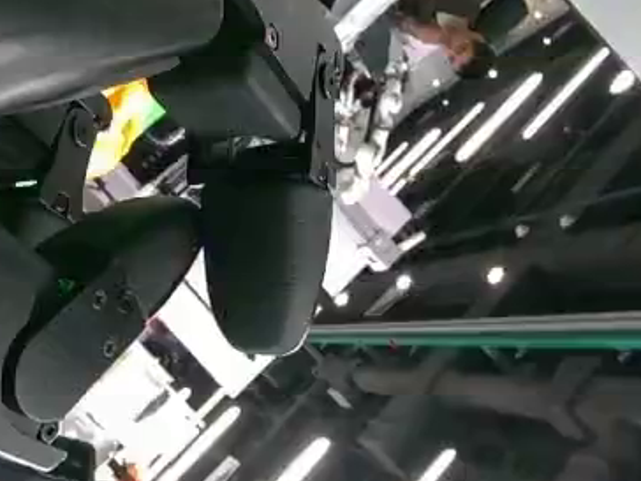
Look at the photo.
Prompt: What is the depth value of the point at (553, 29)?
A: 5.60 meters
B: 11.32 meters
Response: A

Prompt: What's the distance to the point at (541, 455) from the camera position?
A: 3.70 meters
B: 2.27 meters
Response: A

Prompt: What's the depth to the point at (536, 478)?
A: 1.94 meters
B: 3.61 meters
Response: B

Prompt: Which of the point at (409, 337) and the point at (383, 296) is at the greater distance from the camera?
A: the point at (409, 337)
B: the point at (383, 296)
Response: B

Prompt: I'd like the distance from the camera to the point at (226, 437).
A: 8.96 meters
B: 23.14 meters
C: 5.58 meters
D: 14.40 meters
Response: C

